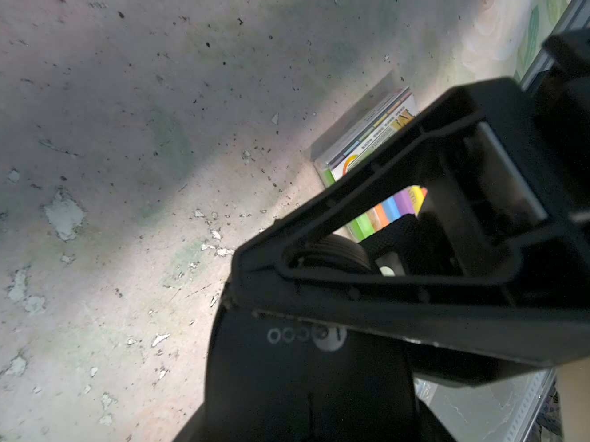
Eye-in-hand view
[request] Pick the nearer of the surface at <211, 288> and the surface at <62, 186>.
[reply] That's the surface at <62, 186>.
[request] Camera-to-surface at <14, 244> range?
[reply] It's about 5.7 inches away.
[request] Which of the surface at <49, 52> and the surface at <116, 346> is at the front, depth-wise?
[reply] The surface at <49, 52> is nearer the lens.
[request] Which one is less deep in the scene, the surface at <334, 4> or the surface at <173, 65>?
[reply] It looks like the surface at <173, 65> is nearer.
[request] I want to know how far the surface at <14, 244> is from the surface at <211, 288>.
[reply] Around 3.8 inches.
[request] Estimate the true distance between the surface at <49, 52> and the surface at <62, 186>.
[reply] About 2.2 inches.
[request] I'd like to know the distance between the surface at <116, 346> and the surface at <334, 4>.
[reply] Straight line: 9.6 inches.
